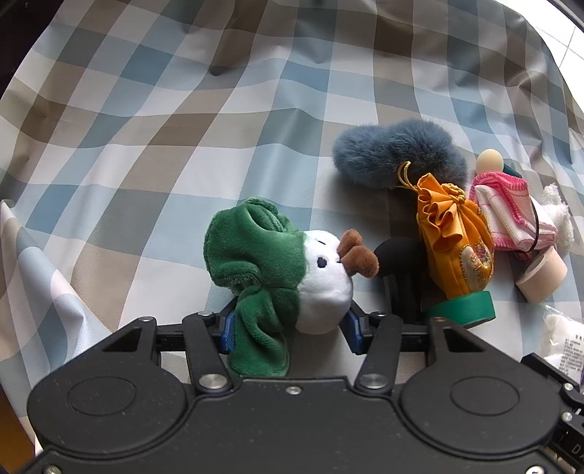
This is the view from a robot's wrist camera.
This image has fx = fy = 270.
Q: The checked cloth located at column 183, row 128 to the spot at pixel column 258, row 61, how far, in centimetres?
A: 16.9 cm
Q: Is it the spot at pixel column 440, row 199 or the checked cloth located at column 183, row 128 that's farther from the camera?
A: The checked cloth located at column 183, row 128
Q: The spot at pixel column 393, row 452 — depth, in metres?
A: 0.036 m
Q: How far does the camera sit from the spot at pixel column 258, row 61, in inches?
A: 13.3 in
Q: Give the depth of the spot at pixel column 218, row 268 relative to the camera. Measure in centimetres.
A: 12.5 cm
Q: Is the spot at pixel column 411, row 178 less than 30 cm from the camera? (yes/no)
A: Yes
